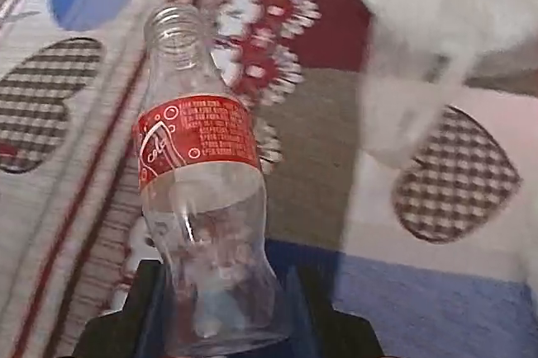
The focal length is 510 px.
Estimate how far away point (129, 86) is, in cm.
22.9
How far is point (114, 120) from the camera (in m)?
0.220
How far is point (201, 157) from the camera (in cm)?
13.2
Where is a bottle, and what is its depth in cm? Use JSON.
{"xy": [200, 176], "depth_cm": 13.1}
